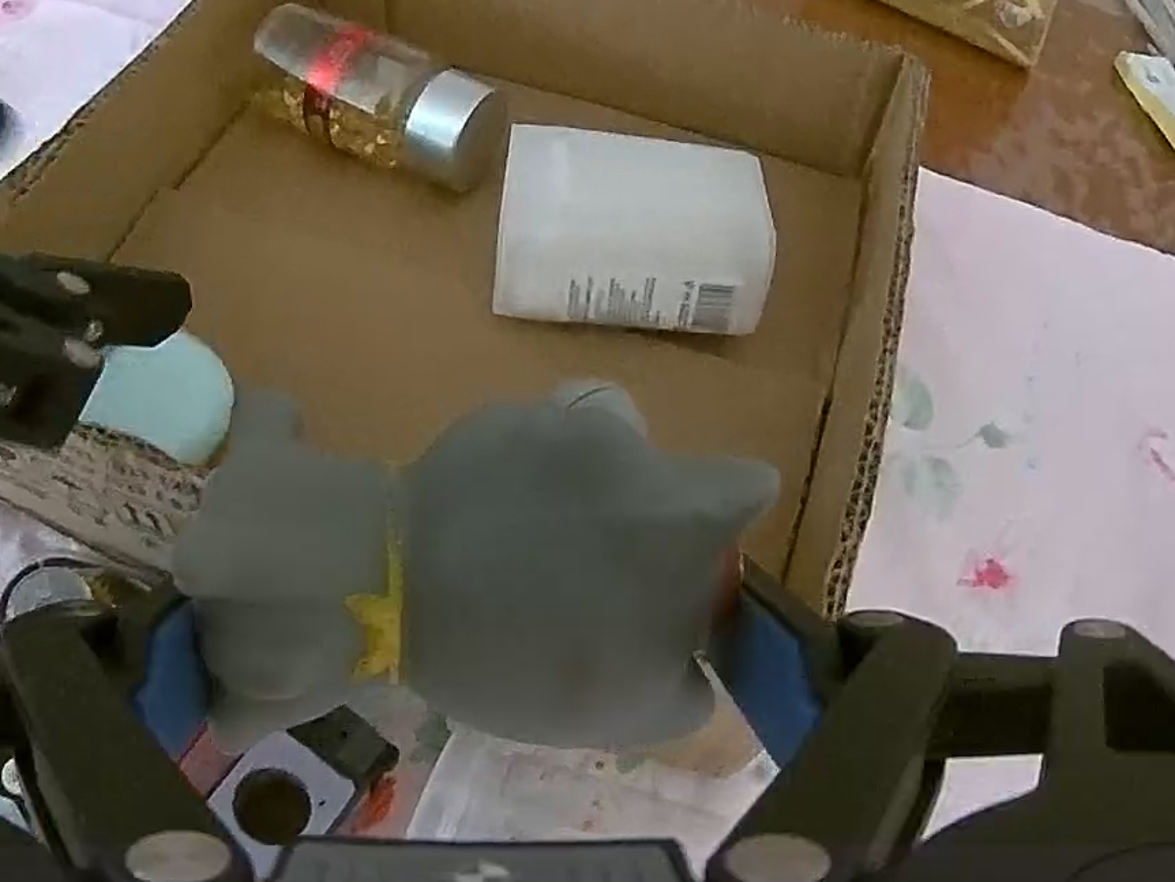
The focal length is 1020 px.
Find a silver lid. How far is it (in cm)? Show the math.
Pixel: (458, 117)
Edges: (432, 181), (481, 83)
Apparent size = sqrt((481 - 432)**2 + (181 - 83)**2) = 110 px
Actual size ~ 3.7 cm
Depth = focal length * actual size / apparent size = 1020 * 3.7 / 110 = 34.3 cm
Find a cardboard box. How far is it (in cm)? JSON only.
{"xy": [345, 284], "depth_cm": 33.1}
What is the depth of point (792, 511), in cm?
28.0
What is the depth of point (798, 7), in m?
0.480
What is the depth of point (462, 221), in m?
0.352
